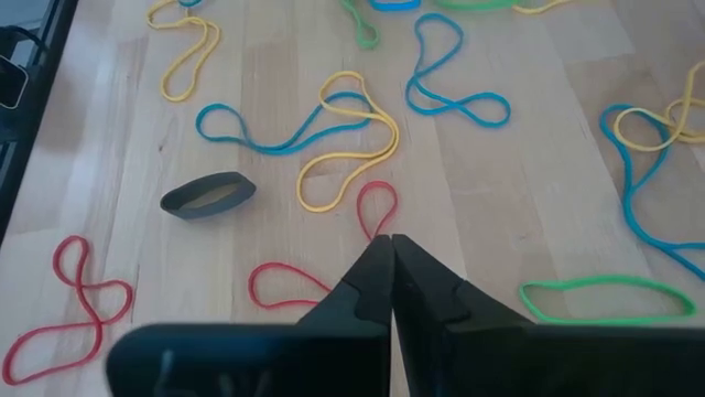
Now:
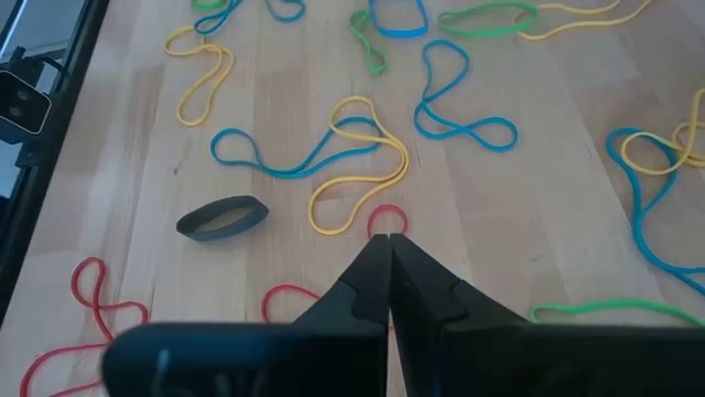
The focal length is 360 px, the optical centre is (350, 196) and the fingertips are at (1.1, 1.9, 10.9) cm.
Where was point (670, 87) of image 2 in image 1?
[666, 63]
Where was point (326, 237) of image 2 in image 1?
[315, 213]
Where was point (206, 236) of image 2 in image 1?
[192, 213]
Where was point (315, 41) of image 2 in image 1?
[304, 13]
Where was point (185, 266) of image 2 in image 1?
[170, 243]
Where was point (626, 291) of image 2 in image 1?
[614, 267]
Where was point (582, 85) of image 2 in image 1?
[576, 60]
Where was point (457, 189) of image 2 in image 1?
[448, 165]
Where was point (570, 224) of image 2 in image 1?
[561, 201]
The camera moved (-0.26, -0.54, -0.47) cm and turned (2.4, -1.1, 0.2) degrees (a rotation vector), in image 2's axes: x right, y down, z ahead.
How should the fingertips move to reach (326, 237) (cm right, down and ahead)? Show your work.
In image 1: (315, 213)
Lens distortion: small
Corrected for the turn = (315, 213) rotated by (-2.4, 1.1, -0.2) degrees = (322, 228)
Shift in y = 228 - 237 = -9 px, too small to triangulate
Estimated depth ≈ 23.6 cm
Right of the camera = (x - centre x) × depth / focal length = (326 - 350) × 23.6 / 360 = -1.6 cm
Down from the camera = (y - centre y) × depth / focal length = (237 - 196) × 23.6 / 360 = 2.7 cm
Offset = (right, down, depth) - fingertips = (-1.6, 2.7, 23.6) - (1.1, 1.9, 10.9) = (-2.7, 0.8, 12.7) cm
Between the fingers? no
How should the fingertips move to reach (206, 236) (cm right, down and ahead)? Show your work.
In image 1: (192, 213)
Lens distortion: small
Corrected for the turn = (192, 213) rotated by (-2.4, 1.1, -0.2) degrees = (200, 228)
Shift in y = 228 - 236 = -8 px, too small to triangulate
Estimated depth ≈ 24.1 cm
Right of the camera = (x - centre x) × depth / focal length = (206 - 350) × 24.1 / 360 = -9.6 cm
Down from the camera = (y - centre y) × depth / focal length = (236 - 196) × 24.1 / 360 = 2.7 cm
Offset = (right, down, depth) - fingertips = (-9.6, 2.7, 24.1) - (1.1, 1.9, 10.9) = (-10.7, 0.8, 13.2) cm
Between the fingers? no
